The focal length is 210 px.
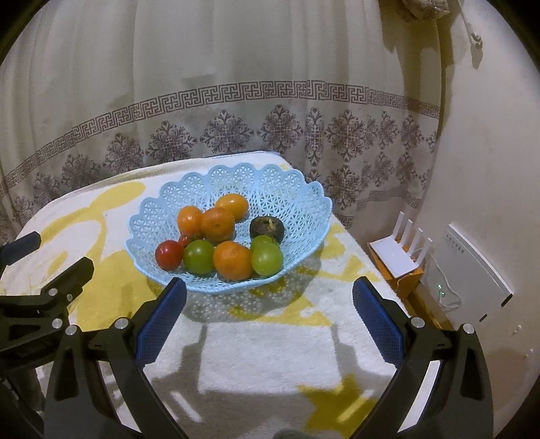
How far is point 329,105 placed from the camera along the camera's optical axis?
456 mm

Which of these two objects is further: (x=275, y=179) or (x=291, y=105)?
(x=291, y=105)

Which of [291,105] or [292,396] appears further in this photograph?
[291,105]

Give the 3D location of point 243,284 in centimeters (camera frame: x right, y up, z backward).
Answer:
(-1.5, -4.0, -12.7)

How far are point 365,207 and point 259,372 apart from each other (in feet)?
2.508

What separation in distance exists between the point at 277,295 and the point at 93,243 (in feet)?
0.989

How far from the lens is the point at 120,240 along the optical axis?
25.3 cm

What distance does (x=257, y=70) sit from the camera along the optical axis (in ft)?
1.407

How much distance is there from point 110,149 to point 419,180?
3.623 feet

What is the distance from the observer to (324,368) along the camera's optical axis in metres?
0.119

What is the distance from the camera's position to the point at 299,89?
1.544ft

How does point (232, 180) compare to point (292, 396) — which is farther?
point (232, 180)

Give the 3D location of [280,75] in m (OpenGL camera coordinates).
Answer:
(0.033, 0.387, -0.450)

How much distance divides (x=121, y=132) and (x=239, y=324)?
574 mm

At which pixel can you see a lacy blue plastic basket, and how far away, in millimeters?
[287,189], 270 millimeters

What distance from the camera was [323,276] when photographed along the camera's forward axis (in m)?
0.191

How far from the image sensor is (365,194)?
0.711 metres

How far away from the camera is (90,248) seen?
240 millimetres
